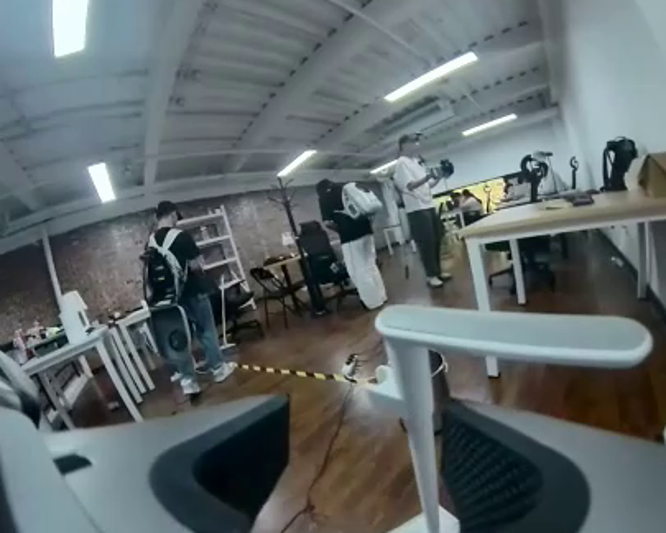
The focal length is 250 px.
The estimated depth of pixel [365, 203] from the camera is 2397 mm.
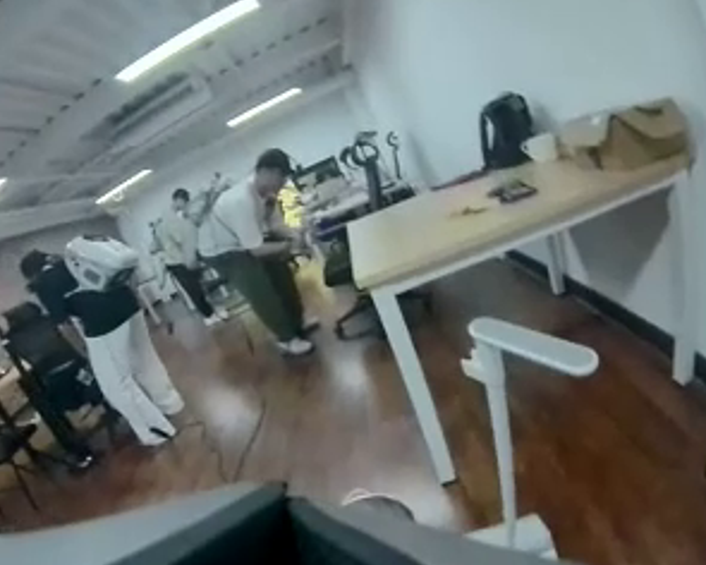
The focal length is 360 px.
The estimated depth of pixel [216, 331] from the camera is 3499 mm.
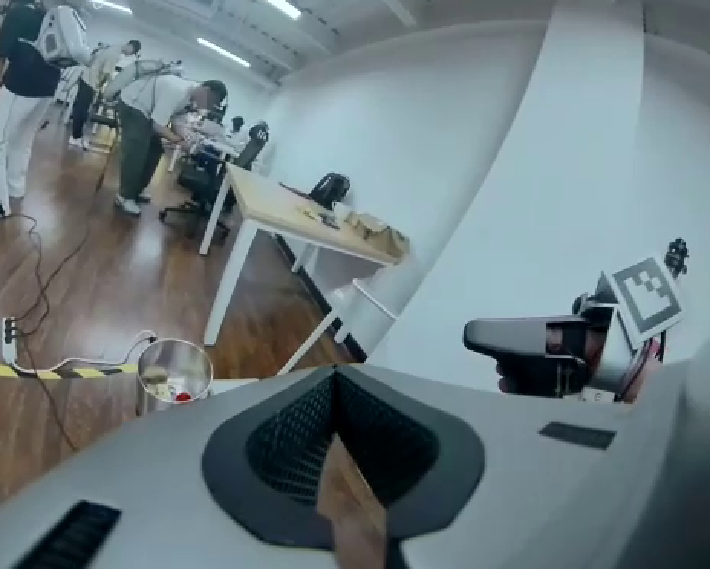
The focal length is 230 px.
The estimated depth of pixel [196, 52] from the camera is 2492 mm.
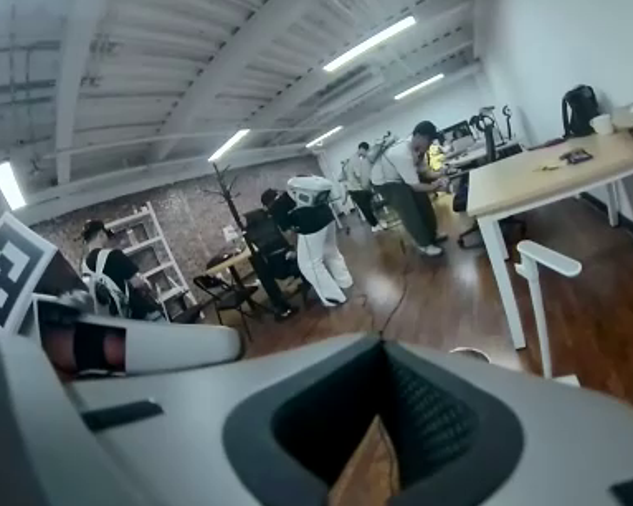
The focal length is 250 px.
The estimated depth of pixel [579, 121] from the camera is 795 mm.
